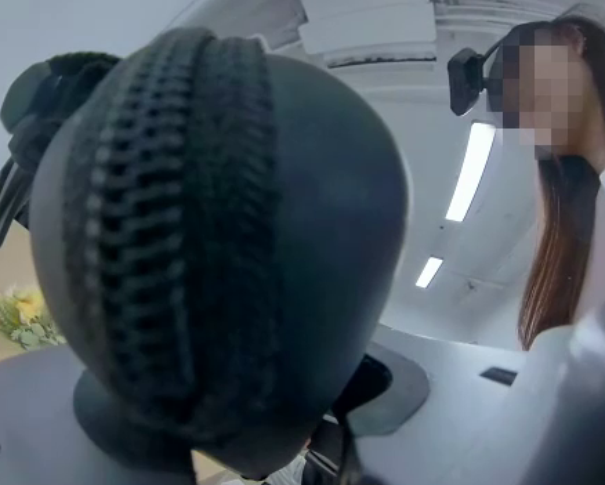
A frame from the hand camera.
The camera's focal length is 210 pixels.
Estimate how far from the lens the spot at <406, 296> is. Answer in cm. Estimated at 454.0 cm.
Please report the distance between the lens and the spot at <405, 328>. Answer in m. Somewhere near 4.043 m.
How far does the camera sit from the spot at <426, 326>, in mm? It's roughly 3901 mm from the lens.
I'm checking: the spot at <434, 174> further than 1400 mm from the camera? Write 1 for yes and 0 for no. 1
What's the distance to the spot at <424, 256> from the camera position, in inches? Roughly 142.7 in from the viewpoint.
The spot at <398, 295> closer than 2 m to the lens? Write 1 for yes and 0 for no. 0
